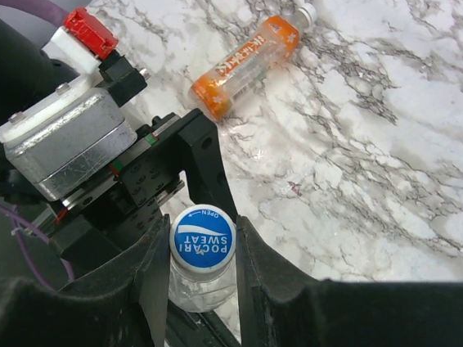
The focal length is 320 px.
The bottle at [227, 83] doesn't move, so does the cap at [203, 230] have to travel farther from the camera or closer to the camera to get to it? Farther
Is the bottle at [227, 83] hovering to the left of the claw? (Y/N) N
Picture-wise, is the cap at [203, 230] up or down from the bottle at [227, 83]? Down
